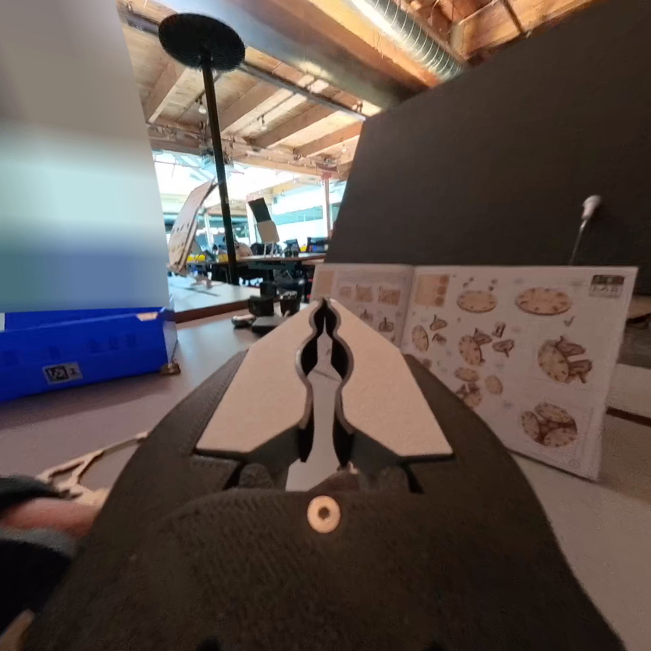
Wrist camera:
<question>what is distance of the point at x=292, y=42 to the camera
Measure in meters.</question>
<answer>It's about 2.387m away.</answer>
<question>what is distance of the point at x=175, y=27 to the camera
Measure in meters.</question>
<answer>It's about 1.254m away.</answer>
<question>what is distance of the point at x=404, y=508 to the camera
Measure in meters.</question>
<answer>It's about 0.051m away.</answer>
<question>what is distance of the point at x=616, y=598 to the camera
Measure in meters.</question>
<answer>It's about 0.147m away.</answer>
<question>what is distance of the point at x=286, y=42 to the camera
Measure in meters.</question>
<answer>It's about 2.370m away.</answer>
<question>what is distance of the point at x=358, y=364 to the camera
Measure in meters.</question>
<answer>It's about 0.090m away.</answer>
